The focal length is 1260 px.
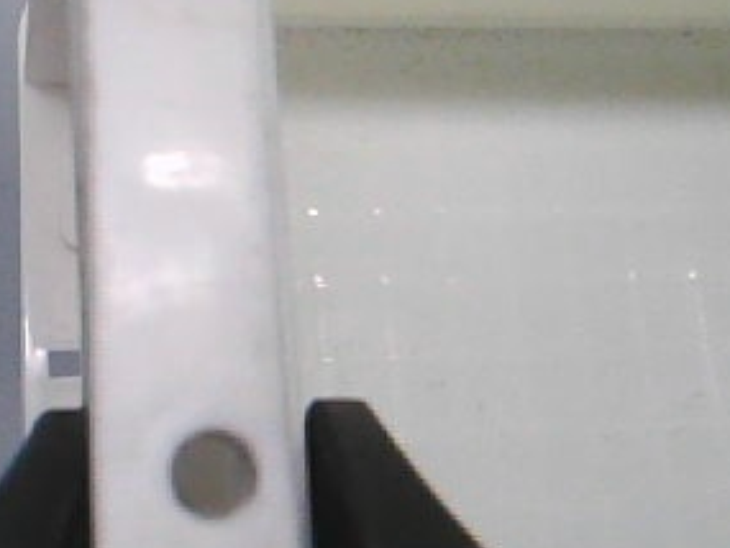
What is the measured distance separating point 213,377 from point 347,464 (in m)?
0.02

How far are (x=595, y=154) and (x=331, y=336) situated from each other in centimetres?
8.7

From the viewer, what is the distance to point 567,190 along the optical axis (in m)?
0.34

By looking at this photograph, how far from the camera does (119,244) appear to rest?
9.4 centimetres

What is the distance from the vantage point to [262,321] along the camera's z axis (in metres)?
0.09

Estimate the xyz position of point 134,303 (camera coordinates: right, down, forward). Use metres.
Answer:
(-0.017, 0.002, 0.093)

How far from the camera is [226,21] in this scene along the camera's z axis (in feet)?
0.33

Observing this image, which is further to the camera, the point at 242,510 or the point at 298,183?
the point at 298,183

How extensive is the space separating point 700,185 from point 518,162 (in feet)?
0.16

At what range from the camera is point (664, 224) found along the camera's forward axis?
34.5 cm

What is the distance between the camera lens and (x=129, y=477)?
0.296 ft

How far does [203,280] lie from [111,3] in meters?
0.03

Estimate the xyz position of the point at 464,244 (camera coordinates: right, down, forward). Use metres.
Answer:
(0.025, -0.008, 0.331)

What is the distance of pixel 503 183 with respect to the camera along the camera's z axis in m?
0.34

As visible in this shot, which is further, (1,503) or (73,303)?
(73,303)

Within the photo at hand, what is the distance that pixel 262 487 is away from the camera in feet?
0.30

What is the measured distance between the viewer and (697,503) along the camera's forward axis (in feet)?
1.06

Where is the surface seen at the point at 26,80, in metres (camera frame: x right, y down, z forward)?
(-0.085, -0.049, 0.310)

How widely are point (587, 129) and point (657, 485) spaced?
0.321 feet

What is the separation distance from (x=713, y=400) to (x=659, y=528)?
0.118ft

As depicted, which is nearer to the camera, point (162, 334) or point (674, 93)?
point (162, 334)
